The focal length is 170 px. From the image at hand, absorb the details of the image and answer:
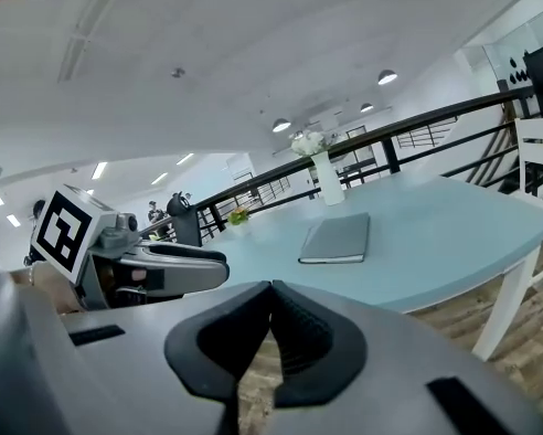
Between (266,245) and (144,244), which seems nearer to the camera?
(144,244)

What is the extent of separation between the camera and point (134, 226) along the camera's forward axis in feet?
0.546

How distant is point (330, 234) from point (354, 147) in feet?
2.412

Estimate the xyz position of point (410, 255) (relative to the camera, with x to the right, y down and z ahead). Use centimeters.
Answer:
(25.6, 7.7, 25.8)

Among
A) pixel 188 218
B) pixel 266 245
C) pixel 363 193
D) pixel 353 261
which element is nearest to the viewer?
pixel 353 261

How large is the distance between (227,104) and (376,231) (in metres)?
4.798

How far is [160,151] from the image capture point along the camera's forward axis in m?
2.748

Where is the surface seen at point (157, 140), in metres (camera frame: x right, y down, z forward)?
(-2.179, -1.400, 2.617)

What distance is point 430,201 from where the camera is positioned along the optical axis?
1.220ft

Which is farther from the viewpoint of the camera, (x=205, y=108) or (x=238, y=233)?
(x=205, y=108)

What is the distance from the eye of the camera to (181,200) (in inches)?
51.18

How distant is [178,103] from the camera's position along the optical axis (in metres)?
2.690

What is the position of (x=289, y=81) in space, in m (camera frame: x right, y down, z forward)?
(0.491, -3.733, 3.723)

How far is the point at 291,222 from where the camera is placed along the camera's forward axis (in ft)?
2.387

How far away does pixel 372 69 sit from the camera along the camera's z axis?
3.335 meters

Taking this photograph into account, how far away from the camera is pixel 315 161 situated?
71.4 centimetres

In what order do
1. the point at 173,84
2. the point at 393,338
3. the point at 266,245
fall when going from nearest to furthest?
the point at 393,338 → the point at 266,245 → the point at 173,84

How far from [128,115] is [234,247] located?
3.114 meters

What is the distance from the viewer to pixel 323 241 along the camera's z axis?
0.436 meters

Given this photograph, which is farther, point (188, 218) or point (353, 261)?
point (188, 218)

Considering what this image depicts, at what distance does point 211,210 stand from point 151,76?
2883 mm

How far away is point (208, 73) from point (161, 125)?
4.750 feet

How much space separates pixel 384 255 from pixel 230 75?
431.5cm
